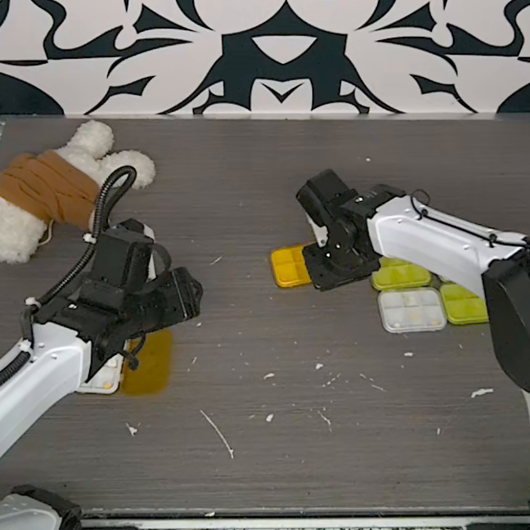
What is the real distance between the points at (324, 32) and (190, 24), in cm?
24.4
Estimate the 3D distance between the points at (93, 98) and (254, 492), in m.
0.788
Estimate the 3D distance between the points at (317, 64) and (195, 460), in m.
0.717
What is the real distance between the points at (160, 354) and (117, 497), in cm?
19.6
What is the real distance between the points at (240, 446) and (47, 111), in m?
0.770
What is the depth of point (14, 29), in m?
1.119
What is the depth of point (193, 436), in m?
0.855
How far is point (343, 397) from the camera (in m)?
0.888
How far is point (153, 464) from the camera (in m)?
0.833
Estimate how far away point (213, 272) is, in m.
1.016
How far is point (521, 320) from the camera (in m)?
0.534
